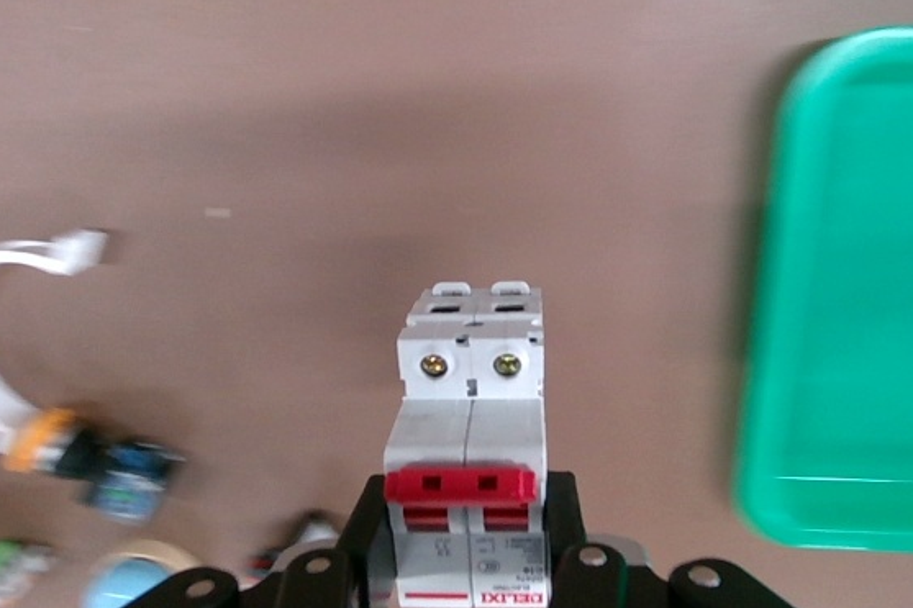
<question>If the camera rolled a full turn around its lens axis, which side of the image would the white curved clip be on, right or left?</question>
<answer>left</answer>
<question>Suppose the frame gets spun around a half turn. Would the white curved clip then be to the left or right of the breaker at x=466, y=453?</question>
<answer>right</answer>
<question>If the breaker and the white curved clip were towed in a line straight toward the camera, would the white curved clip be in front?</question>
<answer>no</answer>
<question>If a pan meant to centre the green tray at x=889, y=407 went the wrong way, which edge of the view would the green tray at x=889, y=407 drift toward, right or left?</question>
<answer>right</answer>
